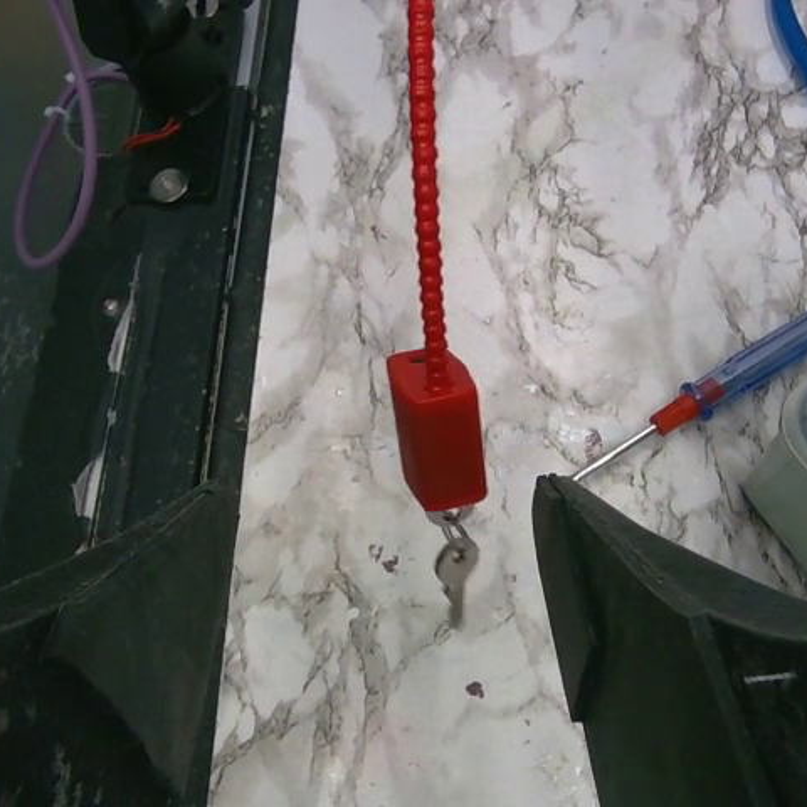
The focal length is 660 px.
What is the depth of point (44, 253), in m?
0.482
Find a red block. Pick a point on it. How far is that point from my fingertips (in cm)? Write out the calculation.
Where the fingertips would meet: at (387, 495), depth ≈ 14.9 cm
Red block: at (439, 432), depth ≈ 15.1 cm
Ahead = object depth − fingertip depth = 15.1 − 14.9 = 0.2 cm
Right of the fingertips ≈ 1.2 cm
Down from the fingertips ≈ -1.4 cm
Straight-line distance = √(ahead² + right² + down²) = √(0.2² + 1.2² + (-1.4)²) = 1.9 cm
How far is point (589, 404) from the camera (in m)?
0.387
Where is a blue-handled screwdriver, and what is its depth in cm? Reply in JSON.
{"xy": [747, 370], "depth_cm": 36.3}
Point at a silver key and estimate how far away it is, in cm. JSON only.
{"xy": [459, 555], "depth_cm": 36.3}
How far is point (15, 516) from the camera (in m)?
0.411
